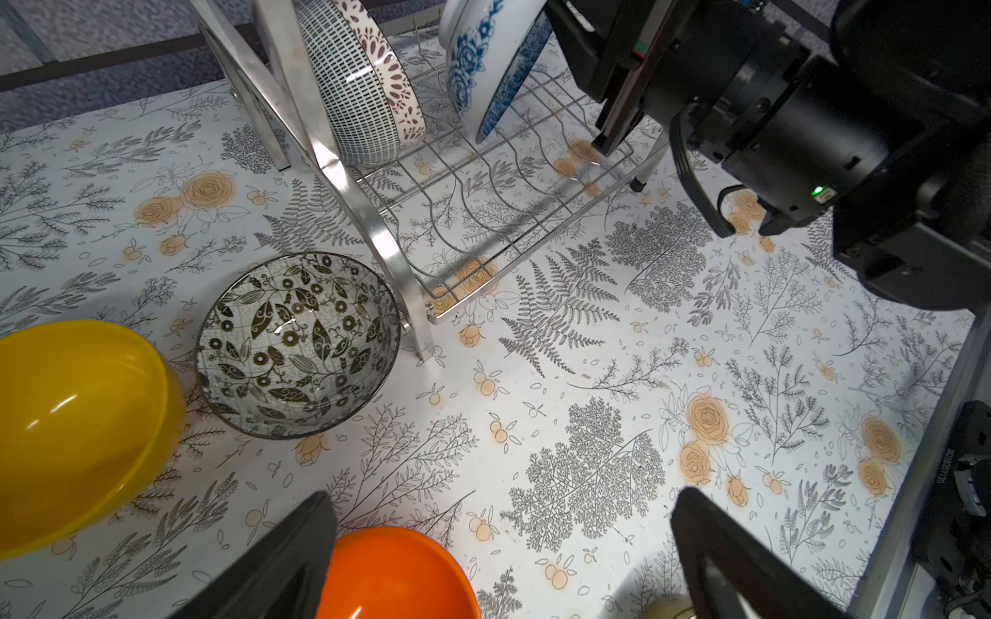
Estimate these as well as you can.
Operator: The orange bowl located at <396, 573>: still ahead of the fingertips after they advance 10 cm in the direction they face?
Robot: No.
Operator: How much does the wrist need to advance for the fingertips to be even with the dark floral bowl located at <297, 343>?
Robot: 16.3 cm.
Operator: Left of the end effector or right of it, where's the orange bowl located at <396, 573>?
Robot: Left.
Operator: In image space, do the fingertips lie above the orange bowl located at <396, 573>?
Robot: Yes.
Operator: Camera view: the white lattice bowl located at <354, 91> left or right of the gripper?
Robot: Left.
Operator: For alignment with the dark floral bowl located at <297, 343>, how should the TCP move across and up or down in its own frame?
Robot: Left: 15.5 cm, then down: 5.5 cm.
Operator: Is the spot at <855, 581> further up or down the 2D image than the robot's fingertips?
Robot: Down.
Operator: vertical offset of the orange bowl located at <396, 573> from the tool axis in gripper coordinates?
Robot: Down: 14.4 cm.
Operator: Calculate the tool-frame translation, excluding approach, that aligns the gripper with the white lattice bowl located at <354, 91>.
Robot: Left: 9.8 cm, then up: 10.4 cm.
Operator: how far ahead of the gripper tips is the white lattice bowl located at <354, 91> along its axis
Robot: 20.6 cm.
